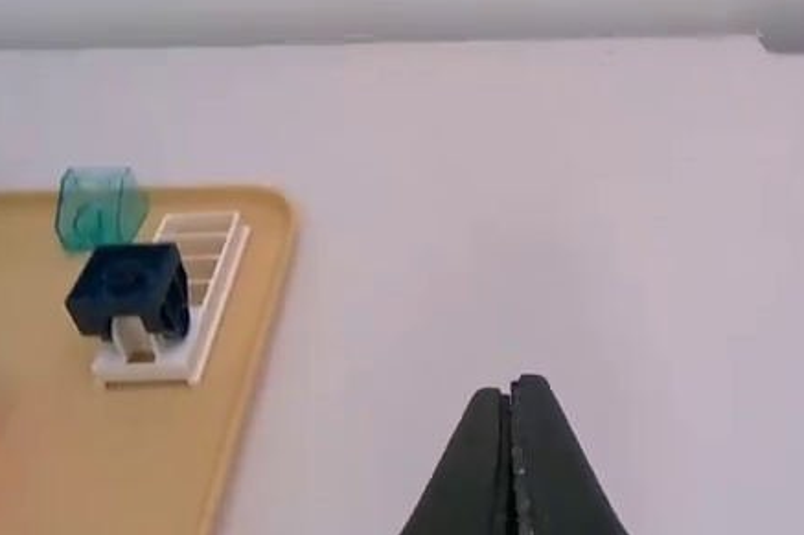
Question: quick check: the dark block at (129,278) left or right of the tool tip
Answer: Left.

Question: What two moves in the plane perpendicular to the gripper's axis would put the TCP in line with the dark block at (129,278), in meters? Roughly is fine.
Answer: 0.15 meters to the left / 0.10 meters down.

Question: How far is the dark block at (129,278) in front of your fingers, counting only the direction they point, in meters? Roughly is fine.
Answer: About 0.17 meters.

